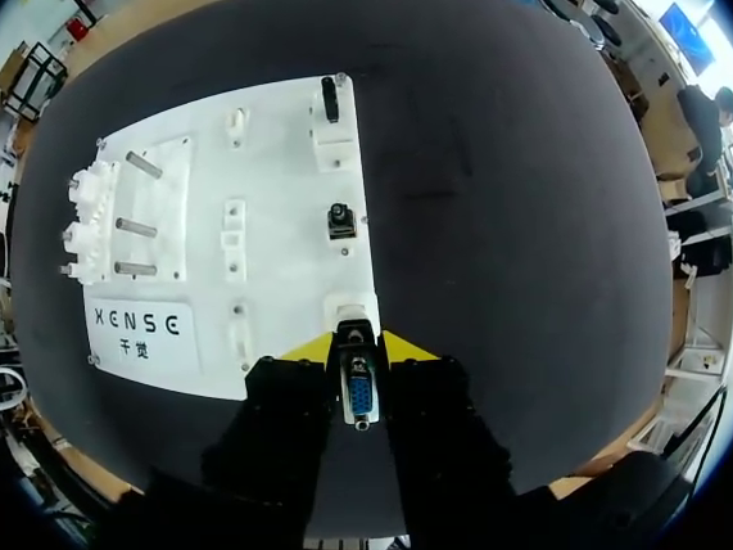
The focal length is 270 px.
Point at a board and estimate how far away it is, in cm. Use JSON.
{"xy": [283, 195], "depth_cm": 18.2}
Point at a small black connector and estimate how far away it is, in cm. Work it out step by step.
Location: (343, 217)
Edges: (339, 203), (342, 237)
Size in pixels = √((342 - 339)² + (237 - 203)²) = 34 px
True size ≈ 2.1 cm
Depth = focal length · true size / size in pixels = 270 · 2.1 / 34 = 16.7 cm
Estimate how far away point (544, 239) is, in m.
0.199
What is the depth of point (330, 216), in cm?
16.2
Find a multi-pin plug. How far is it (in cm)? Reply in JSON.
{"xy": [360, 391], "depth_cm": 10.3}
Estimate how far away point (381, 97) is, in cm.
20.9
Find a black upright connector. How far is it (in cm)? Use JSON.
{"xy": [329, 99], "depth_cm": 14.9}
